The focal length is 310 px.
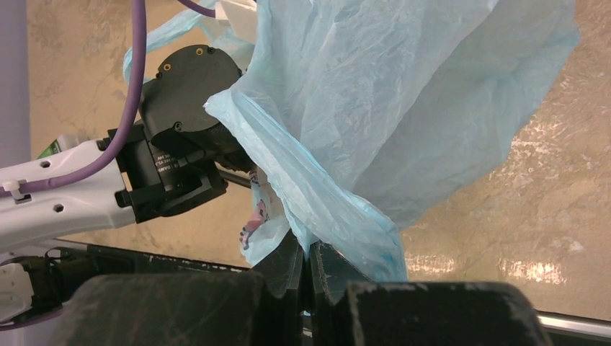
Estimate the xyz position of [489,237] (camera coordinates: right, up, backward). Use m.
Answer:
(0.171, -0.058, -0.298)

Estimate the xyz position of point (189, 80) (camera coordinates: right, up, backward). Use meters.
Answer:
(-0.072, 0.057, -0.184)

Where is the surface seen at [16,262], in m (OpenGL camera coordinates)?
(-0.407, -0.117, -0.428)

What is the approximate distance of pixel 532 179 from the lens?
28.2 centimetres

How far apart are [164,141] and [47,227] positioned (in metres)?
0.10

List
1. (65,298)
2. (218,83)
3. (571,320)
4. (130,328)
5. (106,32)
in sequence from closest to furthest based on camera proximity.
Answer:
(130,328), (218,83), (571,320), (65,298), (106,32)

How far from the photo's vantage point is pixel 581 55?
0.27 metres

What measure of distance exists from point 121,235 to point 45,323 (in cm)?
32.1

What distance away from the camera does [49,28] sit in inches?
23.67

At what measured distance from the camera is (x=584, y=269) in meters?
0.27

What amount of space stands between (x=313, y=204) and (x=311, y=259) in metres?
0.02

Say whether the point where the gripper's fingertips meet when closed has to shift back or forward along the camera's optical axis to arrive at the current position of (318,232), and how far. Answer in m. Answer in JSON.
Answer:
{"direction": "back", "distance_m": 0.049}

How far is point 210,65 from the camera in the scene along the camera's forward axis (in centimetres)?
18.6

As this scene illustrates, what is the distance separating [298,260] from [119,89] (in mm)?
554

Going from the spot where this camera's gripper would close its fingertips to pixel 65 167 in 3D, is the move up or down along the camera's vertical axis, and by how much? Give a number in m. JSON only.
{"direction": "up", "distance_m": 0.033}

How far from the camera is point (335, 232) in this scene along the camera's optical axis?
100 millimetres

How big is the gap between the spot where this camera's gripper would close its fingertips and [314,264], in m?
0.06

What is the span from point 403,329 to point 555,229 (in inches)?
12.76

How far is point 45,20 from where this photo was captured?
606 mm

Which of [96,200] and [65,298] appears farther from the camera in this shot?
[65,298]

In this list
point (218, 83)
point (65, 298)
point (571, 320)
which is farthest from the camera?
point (65, 298)

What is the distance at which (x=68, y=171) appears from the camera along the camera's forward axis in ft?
0.67

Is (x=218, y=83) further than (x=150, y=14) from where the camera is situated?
No

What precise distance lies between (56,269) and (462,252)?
0.58 meters

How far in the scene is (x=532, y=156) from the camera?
0.28 m

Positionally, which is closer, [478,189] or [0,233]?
[0,233]

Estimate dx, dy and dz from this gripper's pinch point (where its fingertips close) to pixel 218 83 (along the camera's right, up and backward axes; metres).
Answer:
(-0.052, 0.081, -0.034)
